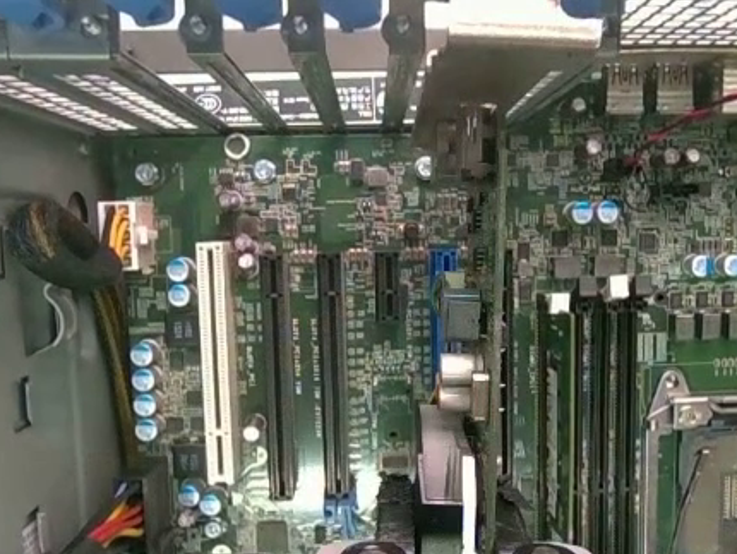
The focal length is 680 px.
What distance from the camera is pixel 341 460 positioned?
9.90 inches

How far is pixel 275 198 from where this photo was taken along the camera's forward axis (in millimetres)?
247

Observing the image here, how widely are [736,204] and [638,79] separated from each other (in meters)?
0.065

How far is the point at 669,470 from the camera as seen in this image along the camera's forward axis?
251 millimetres

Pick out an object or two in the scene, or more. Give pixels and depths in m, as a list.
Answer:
- gpu [448,489]: 0.130 m
- green motherboard [384,216]: 0.247 m
- metal-framed processor socket [732,475]: 0.250 m

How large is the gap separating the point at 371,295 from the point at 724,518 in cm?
16.3

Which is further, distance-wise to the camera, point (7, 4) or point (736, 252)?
point (736, 252)

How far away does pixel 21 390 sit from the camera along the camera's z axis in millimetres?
193

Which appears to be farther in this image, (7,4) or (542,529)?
(542,529)

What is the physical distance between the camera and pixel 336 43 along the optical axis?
14.4 cm

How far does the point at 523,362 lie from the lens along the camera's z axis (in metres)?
0.248

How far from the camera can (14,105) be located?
0.588 feet

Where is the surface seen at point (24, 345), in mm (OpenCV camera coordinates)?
(-97, 19, 196)

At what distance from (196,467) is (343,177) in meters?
0.118

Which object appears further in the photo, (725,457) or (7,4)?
(725,457)

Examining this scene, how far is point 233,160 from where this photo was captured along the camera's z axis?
0.246 meters

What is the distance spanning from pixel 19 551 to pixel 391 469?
4.82 inches

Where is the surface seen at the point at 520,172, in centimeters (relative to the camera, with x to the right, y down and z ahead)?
(5.6, -3.8, 24.6)
